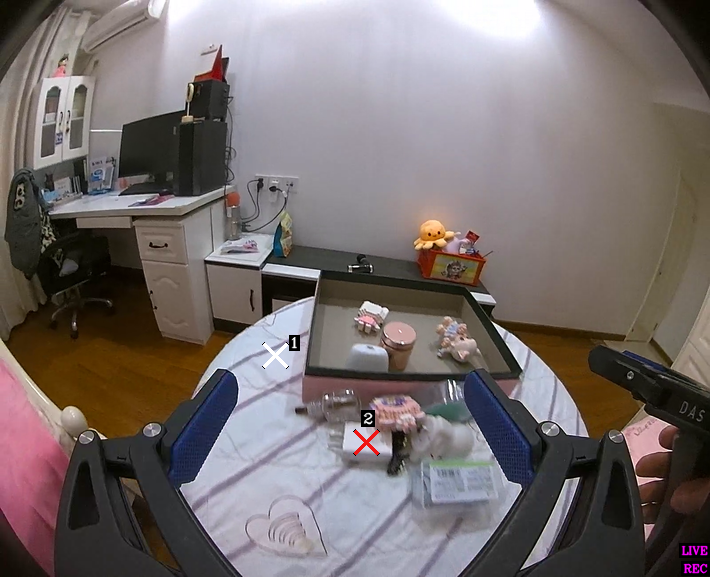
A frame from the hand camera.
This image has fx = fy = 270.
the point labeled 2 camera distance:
23.9cm
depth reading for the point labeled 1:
35.0cm
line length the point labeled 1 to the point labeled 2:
17.1cm
